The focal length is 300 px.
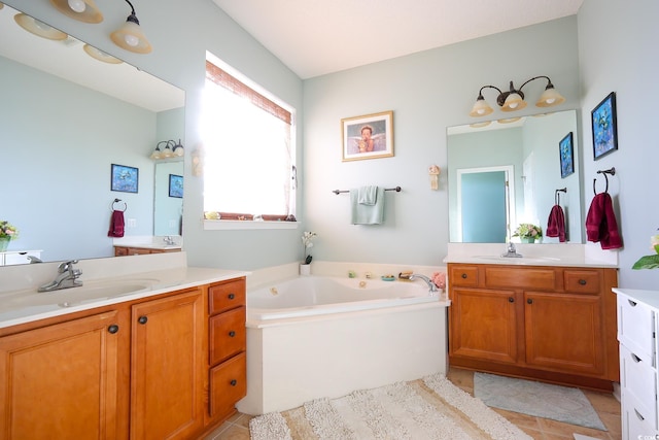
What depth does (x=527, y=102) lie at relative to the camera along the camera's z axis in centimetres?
254

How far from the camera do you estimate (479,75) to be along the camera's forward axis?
268 centimetres

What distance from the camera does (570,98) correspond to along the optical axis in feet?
7.95

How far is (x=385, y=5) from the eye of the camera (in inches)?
88.9

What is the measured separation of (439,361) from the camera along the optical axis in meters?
2.20

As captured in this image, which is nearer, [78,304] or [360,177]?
[78,304]

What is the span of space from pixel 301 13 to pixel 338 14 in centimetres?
29

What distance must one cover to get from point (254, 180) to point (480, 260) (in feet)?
6.50

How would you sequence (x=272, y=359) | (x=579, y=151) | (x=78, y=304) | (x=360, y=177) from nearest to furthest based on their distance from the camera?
1. (x=78, y=304)
2. (x=272, y=359)
3. (x=579, y=151)
4. (x=360, y=177)

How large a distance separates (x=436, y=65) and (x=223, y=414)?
10.5 ft

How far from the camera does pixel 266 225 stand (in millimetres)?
2758

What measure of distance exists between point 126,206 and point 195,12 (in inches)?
56.8

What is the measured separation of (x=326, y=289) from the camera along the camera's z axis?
9.73 feet

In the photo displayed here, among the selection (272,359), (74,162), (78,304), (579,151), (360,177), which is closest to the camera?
(78,304)

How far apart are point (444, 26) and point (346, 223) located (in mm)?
1923

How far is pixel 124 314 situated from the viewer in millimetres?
1165

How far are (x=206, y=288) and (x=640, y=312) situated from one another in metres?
1.83

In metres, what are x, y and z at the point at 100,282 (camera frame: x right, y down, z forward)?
(-1.09, 0.30, 1.44)

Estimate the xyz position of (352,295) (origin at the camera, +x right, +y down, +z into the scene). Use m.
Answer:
(0.22, 0.70, 2.83)

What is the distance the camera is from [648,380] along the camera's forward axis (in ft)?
3.57

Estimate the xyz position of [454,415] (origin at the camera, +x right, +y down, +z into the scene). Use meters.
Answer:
(0.72, 1.12, 1.74)

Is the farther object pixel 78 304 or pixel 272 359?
pixel 272 359

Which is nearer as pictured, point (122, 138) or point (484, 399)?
point (122, 138)
